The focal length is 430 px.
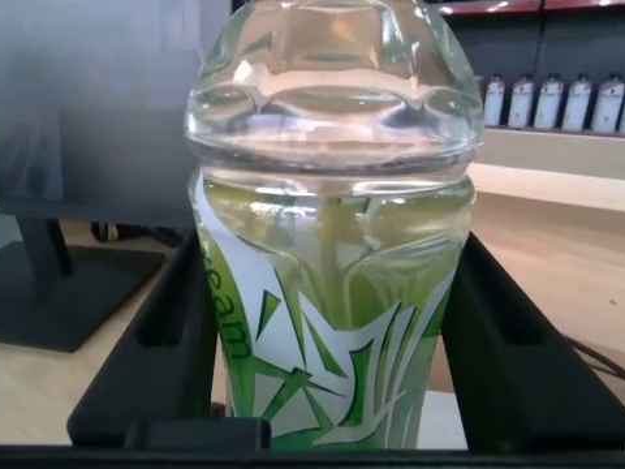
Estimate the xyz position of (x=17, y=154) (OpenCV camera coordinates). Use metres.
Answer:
(-0.280, -0.076, 0.388)

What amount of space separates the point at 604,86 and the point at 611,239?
1480 millimetres

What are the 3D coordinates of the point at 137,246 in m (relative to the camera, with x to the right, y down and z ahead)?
(-0.227, 0.016, 0.540)

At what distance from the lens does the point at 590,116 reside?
1553 millimetres

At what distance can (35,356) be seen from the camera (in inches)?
14.59

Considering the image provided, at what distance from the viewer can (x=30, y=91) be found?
372 mm

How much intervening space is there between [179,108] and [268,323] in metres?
0.29

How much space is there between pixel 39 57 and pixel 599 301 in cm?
52.7

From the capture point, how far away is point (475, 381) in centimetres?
8.8

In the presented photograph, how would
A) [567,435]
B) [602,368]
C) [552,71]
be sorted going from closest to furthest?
[567,435] < [602,368] < [552,71]

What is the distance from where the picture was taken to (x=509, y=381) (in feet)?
0.24

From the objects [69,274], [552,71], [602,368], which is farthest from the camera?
[552,71]

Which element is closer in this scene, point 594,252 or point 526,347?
point 526,347

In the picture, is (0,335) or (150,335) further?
(0,335)

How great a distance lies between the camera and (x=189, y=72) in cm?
33.1

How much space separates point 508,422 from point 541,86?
1.94 meters

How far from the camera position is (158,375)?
0.240 ft

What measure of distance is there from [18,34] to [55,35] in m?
0.04

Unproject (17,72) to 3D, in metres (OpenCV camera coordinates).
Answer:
(-0.270, -0.149, 0.373)

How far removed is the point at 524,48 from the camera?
1.67 m

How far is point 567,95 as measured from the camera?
1610mm

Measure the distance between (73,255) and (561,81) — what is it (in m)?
1.82
